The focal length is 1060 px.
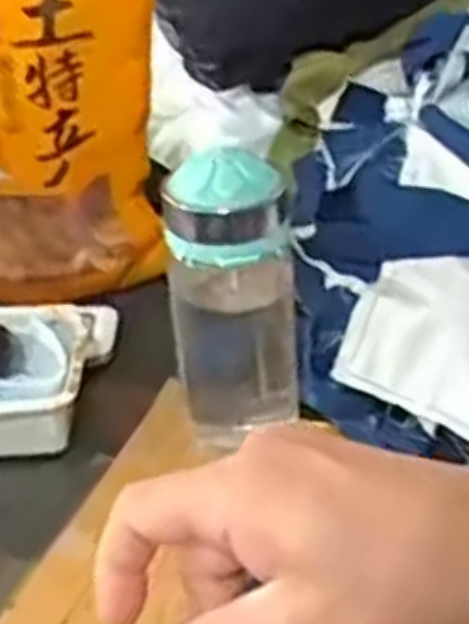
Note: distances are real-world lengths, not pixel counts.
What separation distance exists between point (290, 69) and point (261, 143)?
90 mm

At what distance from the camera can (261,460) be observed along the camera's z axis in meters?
0.33

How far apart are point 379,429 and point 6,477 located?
0.21 metres

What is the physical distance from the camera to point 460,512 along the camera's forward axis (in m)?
0.31

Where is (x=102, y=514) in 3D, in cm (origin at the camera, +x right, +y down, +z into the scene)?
(-7.0, 10.9, 58.8)

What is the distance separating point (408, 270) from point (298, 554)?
298 millimetres

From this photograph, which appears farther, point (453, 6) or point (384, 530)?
point (453, 6)

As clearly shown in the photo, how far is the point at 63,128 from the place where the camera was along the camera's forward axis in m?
0.66

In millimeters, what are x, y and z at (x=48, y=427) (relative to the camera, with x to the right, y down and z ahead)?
(-103, 64, 612)

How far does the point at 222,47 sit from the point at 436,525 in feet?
2.14

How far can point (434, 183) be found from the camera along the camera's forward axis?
2.035ft

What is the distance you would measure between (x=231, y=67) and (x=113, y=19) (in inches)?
11.48

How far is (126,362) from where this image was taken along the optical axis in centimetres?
70.7

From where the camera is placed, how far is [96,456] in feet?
2.07

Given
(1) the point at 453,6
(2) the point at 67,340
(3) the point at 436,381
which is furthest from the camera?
(1) the point at 453,6

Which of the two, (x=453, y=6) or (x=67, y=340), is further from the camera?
(x=453, y=6)

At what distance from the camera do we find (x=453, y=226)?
1.966 feet

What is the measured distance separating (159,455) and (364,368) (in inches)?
5.15

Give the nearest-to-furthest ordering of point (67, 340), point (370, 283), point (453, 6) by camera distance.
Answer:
point (370, 283)
point (67, 340)
point (453, 6)

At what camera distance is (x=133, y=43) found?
635mm

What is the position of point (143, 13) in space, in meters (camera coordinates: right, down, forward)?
(-0.054, -0.177, 0.625)

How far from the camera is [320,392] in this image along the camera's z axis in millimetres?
610

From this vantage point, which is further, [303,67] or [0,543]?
[303,67]
